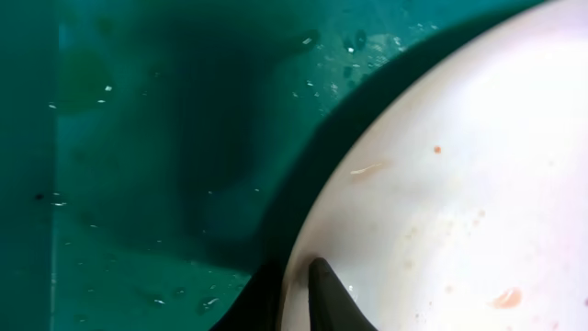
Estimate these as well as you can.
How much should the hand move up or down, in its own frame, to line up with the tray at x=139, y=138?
up by 4.3 centimetres
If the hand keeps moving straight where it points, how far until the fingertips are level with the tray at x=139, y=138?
0.8 centimetres
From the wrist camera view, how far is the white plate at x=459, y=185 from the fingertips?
6.0 centimetres
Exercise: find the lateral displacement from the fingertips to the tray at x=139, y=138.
left by 4.3 centimetres
